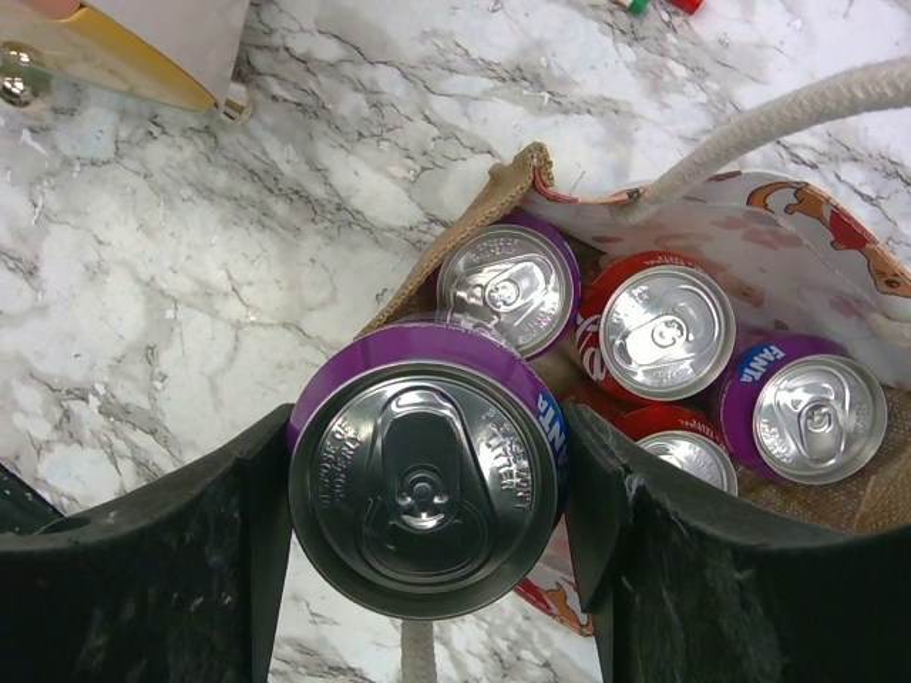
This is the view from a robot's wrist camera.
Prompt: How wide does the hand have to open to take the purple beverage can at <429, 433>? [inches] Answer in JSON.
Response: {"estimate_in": 2.3}

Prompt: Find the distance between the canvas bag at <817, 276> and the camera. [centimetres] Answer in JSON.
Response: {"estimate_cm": 21.4}

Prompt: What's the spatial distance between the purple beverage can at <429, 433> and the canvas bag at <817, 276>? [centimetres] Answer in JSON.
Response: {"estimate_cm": 18.1}

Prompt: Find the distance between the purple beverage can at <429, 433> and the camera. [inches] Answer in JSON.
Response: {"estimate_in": 4.4}

